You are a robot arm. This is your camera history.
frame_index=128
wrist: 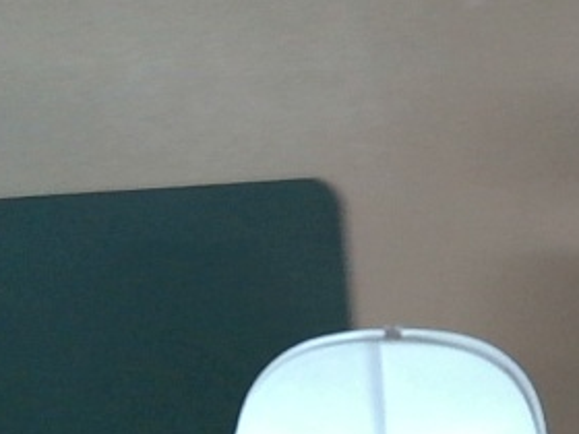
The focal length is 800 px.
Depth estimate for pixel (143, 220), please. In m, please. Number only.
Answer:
0.289
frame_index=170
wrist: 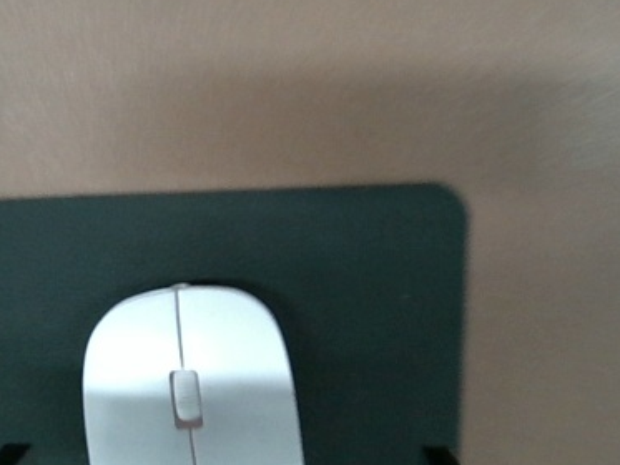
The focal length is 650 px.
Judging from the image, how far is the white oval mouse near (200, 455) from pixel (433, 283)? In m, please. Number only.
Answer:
0.081
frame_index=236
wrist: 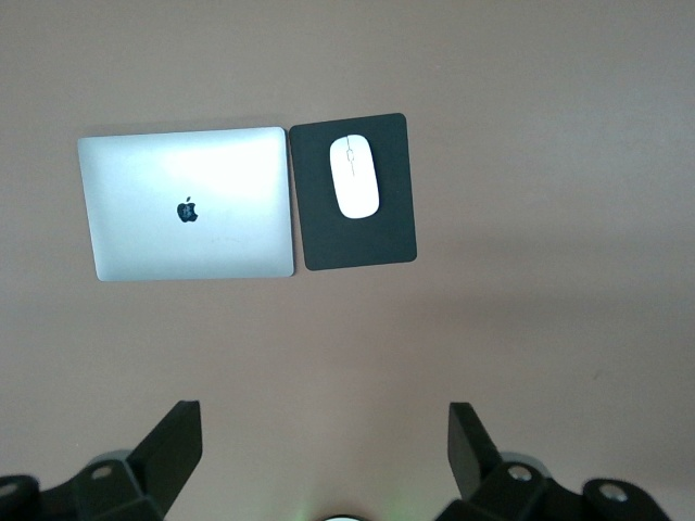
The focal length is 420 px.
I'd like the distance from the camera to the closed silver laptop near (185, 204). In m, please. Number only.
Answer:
0.609
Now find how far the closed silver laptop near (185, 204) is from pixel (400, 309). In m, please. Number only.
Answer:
0.350
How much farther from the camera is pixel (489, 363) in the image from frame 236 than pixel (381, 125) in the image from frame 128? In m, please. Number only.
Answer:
0.367
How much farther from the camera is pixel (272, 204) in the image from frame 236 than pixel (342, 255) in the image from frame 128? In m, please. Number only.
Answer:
0.324
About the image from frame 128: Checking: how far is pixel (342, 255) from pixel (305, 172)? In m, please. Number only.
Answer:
0.030
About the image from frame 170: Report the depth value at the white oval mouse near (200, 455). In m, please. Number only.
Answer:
0.173
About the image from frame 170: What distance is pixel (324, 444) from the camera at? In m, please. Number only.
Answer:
0.194
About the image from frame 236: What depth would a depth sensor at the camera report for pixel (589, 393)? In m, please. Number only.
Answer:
0.637
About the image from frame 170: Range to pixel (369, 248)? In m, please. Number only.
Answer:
0.183
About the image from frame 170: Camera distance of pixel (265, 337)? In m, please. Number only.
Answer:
0.173
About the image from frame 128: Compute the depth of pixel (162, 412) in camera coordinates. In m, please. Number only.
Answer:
0.298
